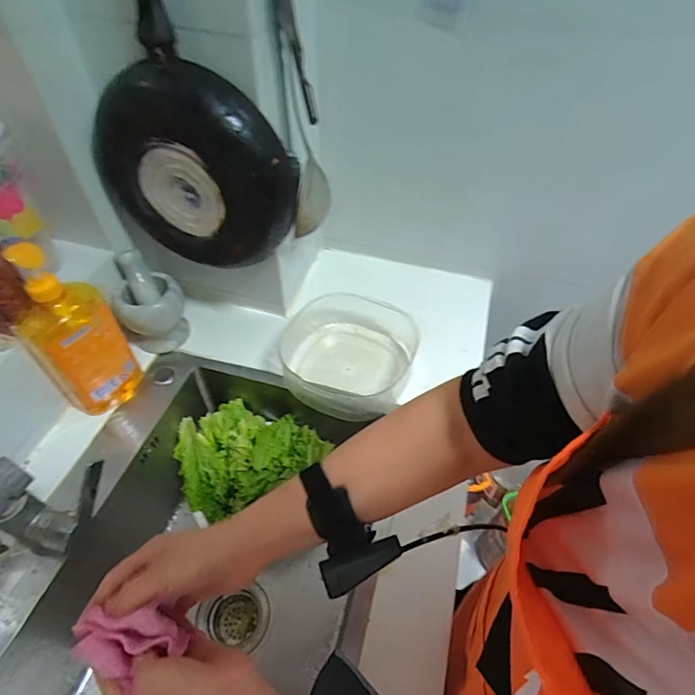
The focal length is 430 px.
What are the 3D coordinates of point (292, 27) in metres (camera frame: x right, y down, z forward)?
(-0.066, -0.376, 0.520)

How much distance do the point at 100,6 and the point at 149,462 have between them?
2.020ft

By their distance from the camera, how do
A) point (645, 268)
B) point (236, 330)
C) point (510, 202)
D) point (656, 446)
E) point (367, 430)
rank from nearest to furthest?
point (656, 446)
point (645, 268)
point (367, 430)
point (236, 330)
point (510, 202)

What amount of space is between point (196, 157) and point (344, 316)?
0.366 meters

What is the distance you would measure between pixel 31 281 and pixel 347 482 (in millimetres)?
452

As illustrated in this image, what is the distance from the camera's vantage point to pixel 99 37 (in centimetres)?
51.2

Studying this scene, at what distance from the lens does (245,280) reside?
82.1 cm

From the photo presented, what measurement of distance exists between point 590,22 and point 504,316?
483 mm

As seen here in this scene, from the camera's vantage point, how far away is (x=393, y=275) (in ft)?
2.990

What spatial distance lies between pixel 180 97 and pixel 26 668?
0.689 meters

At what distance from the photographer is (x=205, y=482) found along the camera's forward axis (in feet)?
2.333

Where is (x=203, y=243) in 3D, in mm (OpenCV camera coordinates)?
(-214, -153, 650)

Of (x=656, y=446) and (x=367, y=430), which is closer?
(x=656, y=446)

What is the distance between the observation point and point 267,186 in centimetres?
55.0

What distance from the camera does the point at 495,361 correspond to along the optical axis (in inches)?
11.85

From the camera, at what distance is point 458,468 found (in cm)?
35.7

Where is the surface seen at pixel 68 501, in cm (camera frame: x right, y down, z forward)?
(-36.9, 20.5, 57.2)

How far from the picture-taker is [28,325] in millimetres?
530

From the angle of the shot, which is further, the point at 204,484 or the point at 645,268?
the point at 204,484

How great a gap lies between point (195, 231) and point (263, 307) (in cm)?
21.5

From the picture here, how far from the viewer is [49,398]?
2.117 ft

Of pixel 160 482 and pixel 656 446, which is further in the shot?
pixel 160 482

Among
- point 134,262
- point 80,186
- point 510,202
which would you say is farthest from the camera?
point 510,202
